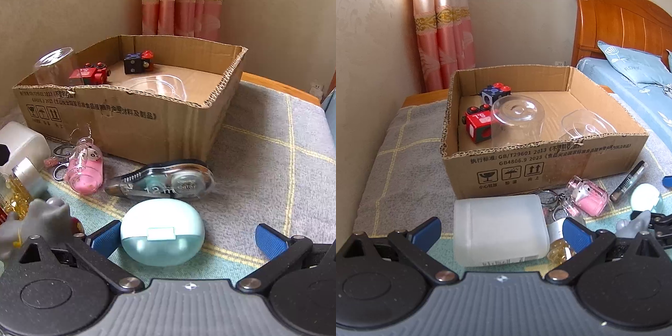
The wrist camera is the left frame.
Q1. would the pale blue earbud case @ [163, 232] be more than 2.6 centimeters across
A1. yes

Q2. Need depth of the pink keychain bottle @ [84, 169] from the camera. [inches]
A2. The depth is 6.1 inches.

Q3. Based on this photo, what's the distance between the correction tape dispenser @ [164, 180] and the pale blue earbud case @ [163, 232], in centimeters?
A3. Roughly 4.7 centimeters in a straight line.

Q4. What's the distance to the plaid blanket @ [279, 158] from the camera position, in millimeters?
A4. The plaid blanket @ [279, 158] sits about 215 millimeters away.

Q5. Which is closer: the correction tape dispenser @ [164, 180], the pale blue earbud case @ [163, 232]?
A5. The pale blue earbud case is the nearer one.

